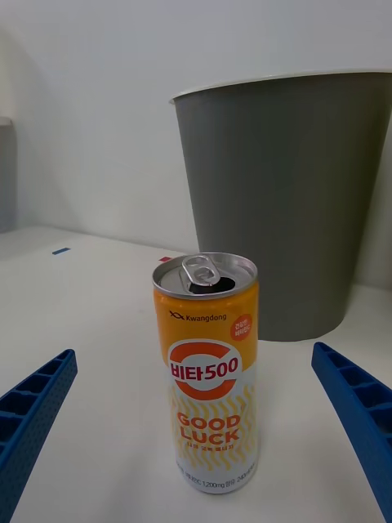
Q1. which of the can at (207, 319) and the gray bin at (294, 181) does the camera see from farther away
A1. gray bin

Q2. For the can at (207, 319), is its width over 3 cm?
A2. Yes

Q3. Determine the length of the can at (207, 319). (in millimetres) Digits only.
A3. 138

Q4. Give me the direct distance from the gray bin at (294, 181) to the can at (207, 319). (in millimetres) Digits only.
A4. 157

